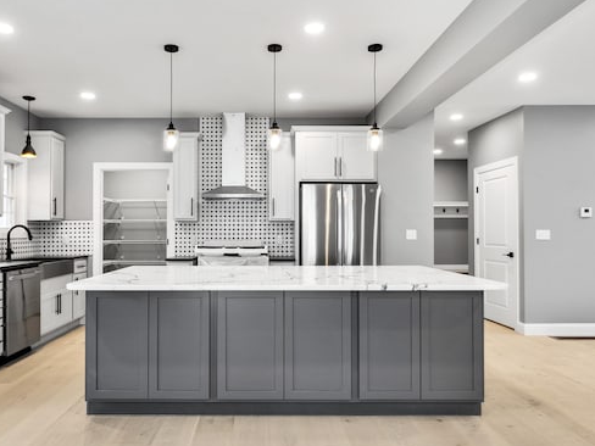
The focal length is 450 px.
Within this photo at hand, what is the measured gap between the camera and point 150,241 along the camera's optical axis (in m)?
6.90

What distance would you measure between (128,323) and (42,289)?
212 centimetres

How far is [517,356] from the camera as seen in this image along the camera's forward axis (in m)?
4.40

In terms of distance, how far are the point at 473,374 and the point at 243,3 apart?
2766 millimetres

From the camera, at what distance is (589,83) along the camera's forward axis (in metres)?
4.70

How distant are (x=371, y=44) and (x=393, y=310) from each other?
2.09 meters

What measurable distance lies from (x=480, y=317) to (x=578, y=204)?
335 centimetres

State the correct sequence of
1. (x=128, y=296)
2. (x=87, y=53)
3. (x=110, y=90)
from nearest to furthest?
1. (x=128, y=296)
2. (x=87, y=53)
3. (x=110, y=90)

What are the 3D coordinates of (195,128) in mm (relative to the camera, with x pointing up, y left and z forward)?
(1200, 1301, 5652)

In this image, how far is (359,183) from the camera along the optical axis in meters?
5.21

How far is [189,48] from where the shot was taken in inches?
141

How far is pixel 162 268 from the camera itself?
353cm

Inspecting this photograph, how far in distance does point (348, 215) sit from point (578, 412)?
105 inches

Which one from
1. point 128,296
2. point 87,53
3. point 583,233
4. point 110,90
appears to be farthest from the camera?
point 583,233

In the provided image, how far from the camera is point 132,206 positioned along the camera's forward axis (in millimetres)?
7444

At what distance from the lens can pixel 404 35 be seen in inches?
137

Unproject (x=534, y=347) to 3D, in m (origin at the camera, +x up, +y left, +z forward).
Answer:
(-1.28, -2.40, 4.75)

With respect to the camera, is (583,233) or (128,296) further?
(583,233)

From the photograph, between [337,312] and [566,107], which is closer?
[337,312]

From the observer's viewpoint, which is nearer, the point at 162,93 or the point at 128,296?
the point at 128,296

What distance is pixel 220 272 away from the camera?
3230 millimetres

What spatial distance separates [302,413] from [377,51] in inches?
111

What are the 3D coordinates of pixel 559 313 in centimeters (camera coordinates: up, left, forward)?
(-105, -298, 537)
